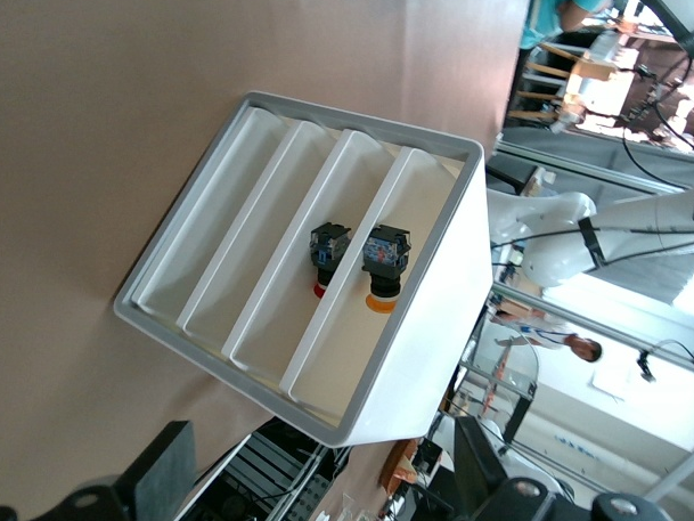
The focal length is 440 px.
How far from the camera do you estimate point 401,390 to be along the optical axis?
0.42 metres

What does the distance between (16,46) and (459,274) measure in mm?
413

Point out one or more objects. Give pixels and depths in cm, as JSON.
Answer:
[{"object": "lowest drawer", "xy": [196, 227], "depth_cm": 49.0}]

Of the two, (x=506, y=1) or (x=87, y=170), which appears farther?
(x=506, y=1)

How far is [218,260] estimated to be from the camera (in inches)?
17.32

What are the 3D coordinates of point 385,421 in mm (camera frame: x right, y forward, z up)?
(36, 405, -148)

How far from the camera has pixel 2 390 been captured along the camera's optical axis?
401mm

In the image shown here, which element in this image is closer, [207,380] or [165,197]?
[165,197]

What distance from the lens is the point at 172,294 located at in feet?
1.60

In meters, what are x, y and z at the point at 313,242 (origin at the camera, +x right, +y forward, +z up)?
(-0.034, 0.452, 0.018)

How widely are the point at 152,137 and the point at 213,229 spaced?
119mm

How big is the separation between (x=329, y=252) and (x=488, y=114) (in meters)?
1.10

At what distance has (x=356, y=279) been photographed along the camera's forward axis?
1.360 ft

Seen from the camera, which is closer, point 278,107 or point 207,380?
point 278,107

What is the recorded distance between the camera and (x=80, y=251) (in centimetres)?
41.4

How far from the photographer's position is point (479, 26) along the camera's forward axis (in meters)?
1.02

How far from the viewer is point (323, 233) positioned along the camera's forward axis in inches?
17.63

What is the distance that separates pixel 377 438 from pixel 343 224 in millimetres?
213
